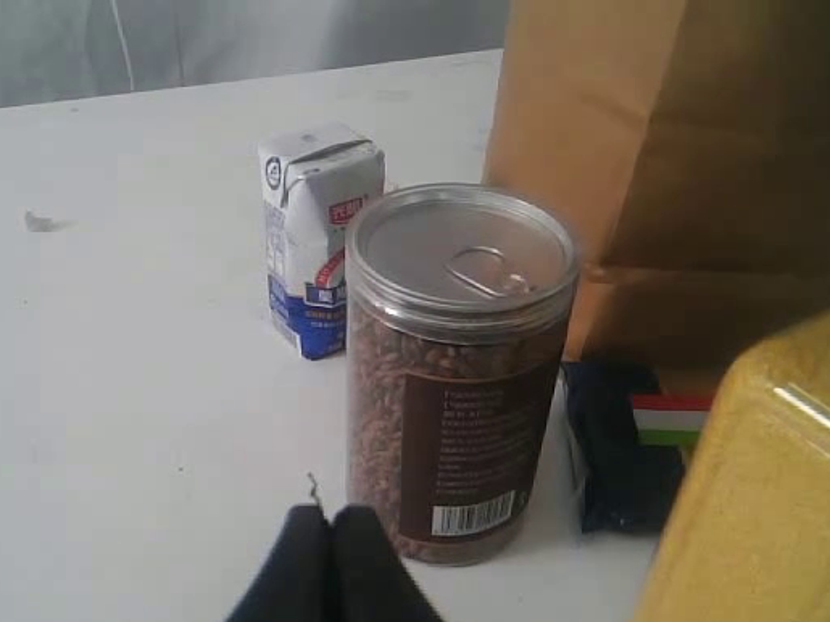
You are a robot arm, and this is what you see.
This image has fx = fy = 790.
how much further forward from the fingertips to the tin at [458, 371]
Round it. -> It's 12 cm.
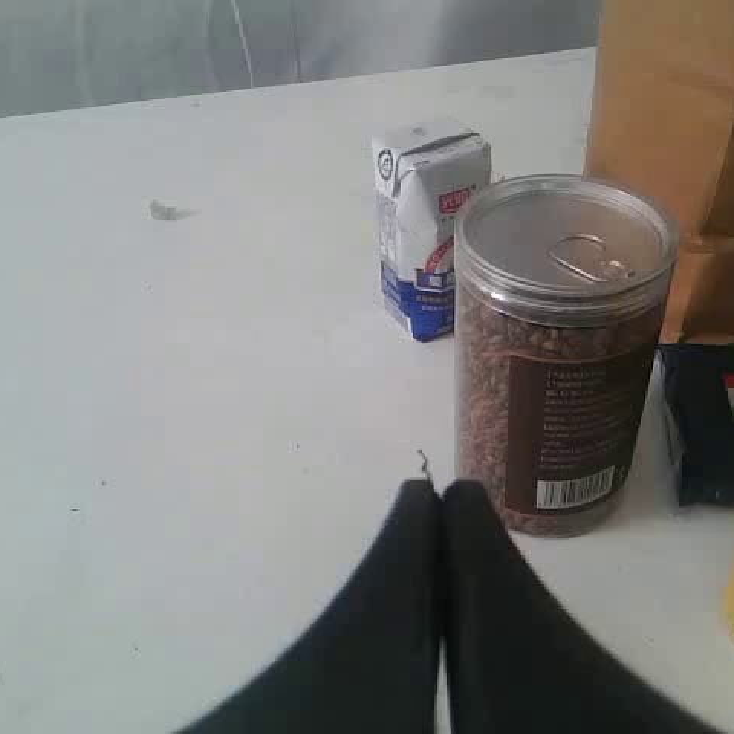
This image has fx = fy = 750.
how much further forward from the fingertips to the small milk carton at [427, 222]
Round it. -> It's 25 cm.
